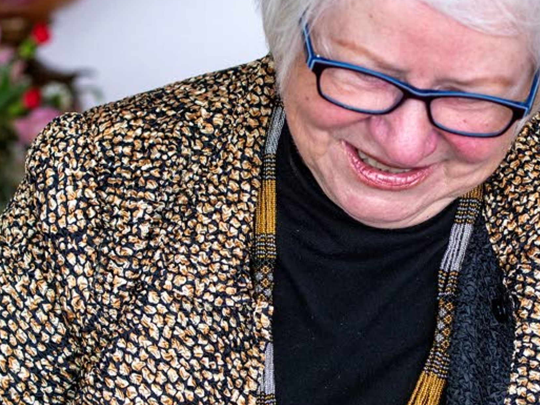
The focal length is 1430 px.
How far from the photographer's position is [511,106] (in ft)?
3.70

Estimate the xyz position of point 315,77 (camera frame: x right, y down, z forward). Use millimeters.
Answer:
(36, -100, 1153)

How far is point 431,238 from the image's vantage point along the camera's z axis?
1.29 meters

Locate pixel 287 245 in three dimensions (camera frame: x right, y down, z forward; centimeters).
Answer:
(2, 4, 129)

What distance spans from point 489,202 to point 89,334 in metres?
0.38

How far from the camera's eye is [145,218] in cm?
127

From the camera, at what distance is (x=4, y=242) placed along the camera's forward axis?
127cm

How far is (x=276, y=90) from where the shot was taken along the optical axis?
1348mm

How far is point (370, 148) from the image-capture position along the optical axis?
1164 mm

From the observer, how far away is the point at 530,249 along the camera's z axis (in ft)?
4.17

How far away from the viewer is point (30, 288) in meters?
1.25

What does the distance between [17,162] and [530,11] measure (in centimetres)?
121

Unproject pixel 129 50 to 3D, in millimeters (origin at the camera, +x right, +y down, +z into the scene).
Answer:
(-228, -247, 2368)

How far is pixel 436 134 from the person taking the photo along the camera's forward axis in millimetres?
1141

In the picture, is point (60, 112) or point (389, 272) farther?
point (60, 112)

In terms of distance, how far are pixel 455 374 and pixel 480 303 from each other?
0.24 ft

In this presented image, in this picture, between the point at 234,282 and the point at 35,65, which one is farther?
the point at 35,65

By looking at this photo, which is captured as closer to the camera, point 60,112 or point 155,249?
point 155,249

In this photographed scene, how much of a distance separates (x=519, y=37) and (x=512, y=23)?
0.02m

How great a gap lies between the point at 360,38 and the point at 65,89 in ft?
3.82

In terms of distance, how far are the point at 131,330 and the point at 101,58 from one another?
119 centimetres
